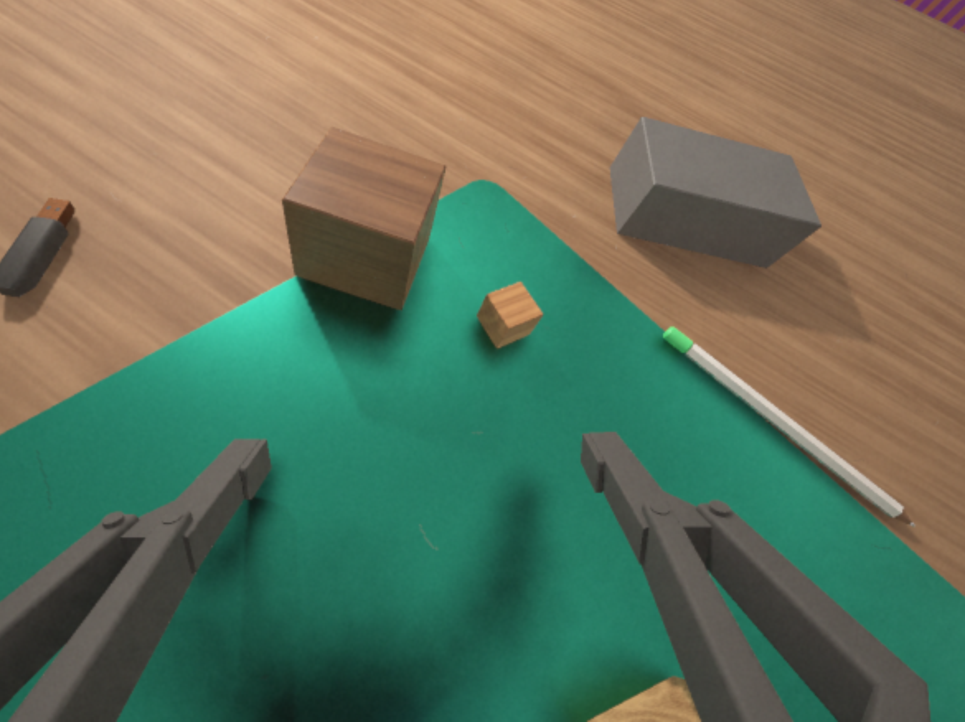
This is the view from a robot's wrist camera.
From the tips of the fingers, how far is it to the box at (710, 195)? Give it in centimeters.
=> 20.0 cm.
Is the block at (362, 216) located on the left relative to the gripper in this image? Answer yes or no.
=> Yes.
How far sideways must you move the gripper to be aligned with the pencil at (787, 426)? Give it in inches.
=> Right by 6.6 in.
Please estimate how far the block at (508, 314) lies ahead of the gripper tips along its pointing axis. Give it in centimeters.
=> 5.3 cm.
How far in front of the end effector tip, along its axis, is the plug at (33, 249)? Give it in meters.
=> 0.045 m.
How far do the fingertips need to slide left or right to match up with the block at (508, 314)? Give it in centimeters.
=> Right by 3.4 cm.
